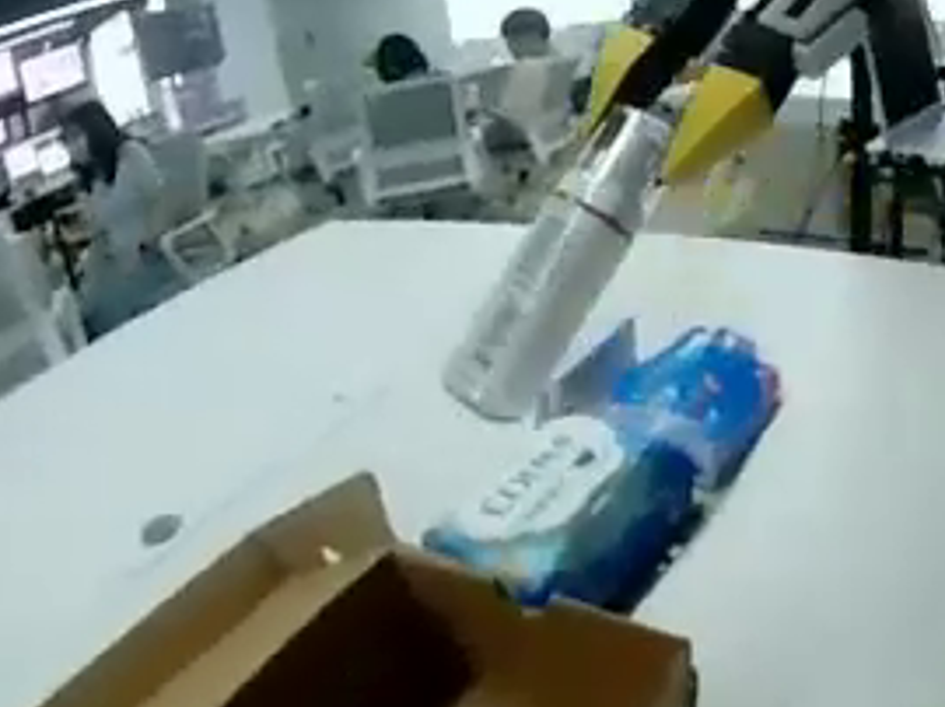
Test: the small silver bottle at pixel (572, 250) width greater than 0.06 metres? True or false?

false

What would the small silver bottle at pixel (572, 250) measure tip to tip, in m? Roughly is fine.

~0.12 metres

